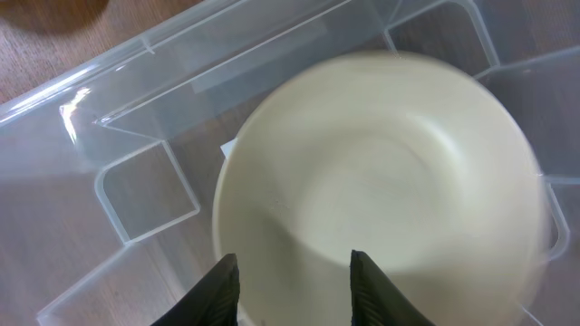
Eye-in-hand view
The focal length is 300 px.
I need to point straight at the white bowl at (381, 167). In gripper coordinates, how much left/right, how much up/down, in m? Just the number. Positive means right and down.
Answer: 0.075, 0.030
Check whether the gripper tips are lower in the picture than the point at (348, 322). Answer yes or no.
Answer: no
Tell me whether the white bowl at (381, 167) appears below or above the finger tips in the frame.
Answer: above
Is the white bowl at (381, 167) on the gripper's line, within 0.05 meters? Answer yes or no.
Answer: no
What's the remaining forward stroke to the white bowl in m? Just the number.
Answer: 0.141
